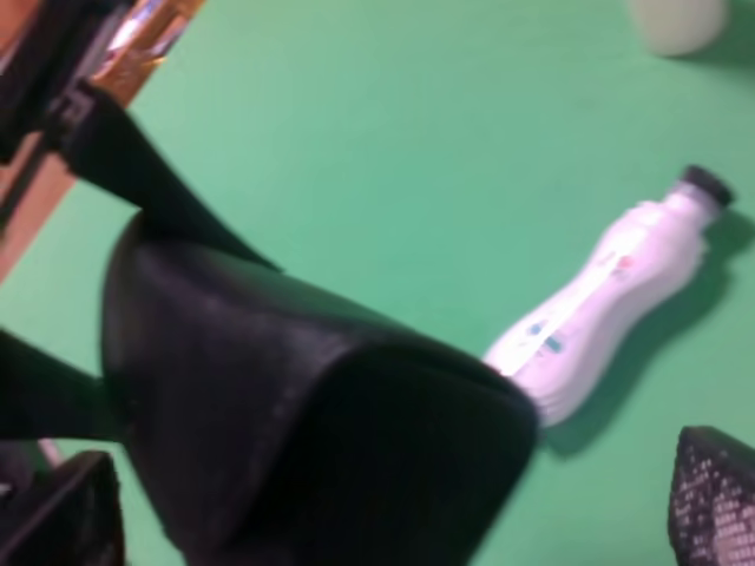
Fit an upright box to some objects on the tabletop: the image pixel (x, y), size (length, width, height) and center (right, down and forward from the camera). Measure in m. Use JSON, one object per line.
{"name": "white plastic bottle", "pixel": [559, 351], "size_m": [0.131, 0.041, 0.040], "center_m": [0.114, 0.007, 0.336]}

